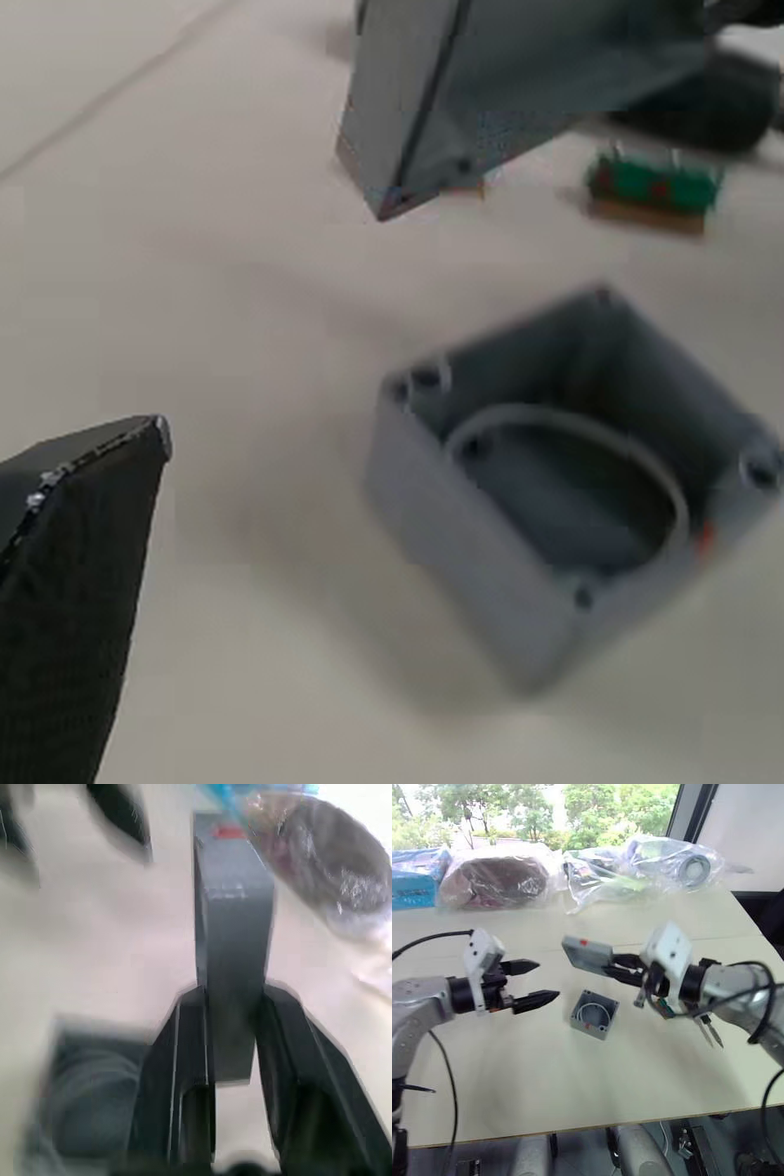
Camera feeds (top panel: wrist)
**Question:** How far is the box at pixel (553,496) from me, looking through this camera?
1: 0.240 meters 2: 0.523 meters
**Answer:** 1

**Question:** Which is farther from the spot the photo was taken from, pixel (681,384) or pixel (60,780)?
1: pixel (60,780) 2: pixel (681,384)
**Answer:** 2

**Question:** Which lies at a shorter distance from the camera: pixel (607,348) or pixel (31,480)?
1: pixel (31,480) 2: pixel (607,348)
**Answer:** 1

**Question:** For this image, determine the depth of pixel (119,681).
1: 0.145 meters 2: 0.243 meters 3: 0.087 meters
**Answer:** 3

